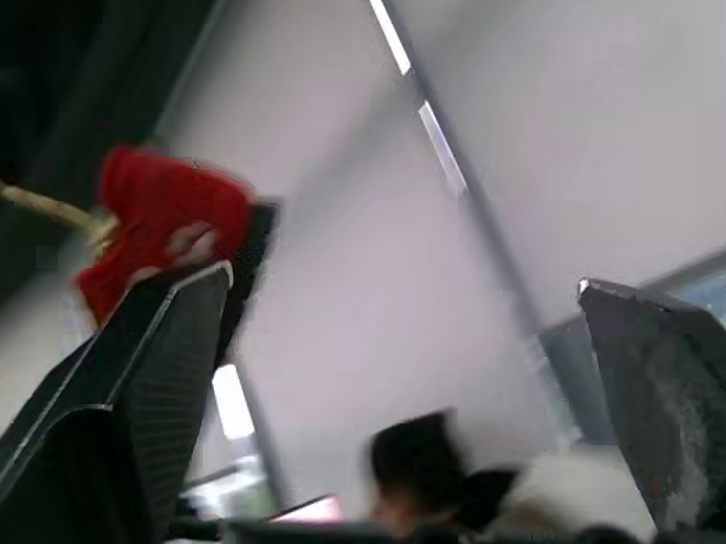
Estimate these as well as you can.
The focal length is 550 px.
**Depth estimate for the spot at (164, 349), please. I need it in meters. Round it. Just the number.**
0.07

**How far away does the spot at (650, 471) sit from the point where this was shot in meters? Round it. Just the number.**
0.08

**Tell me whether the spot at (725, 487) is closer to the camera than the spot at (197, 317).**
yes

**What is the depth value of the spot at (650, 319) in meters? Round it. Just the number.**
0.08

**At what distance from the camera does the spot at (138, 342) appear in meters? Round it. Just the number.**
0.07

